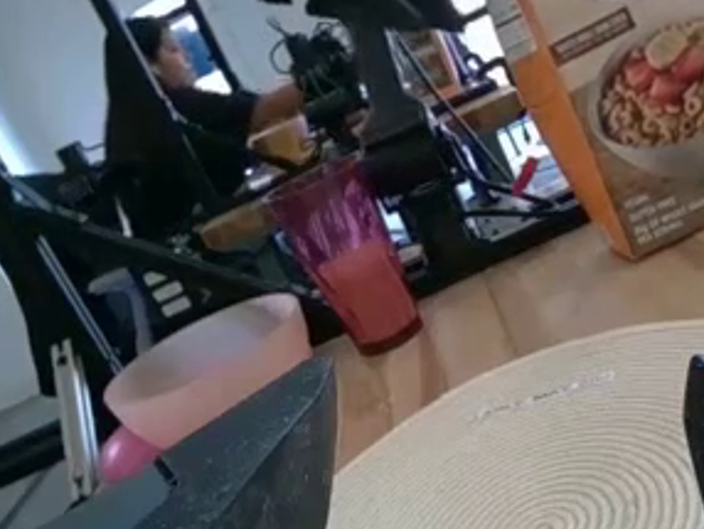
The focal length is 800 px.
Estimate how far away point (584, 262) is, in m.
0.685
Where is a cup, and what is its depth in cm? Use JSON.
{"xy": [323, 205], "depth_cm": 66.0}
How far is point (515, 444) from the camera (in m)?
0.466
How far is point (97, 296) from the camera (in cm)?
72.1
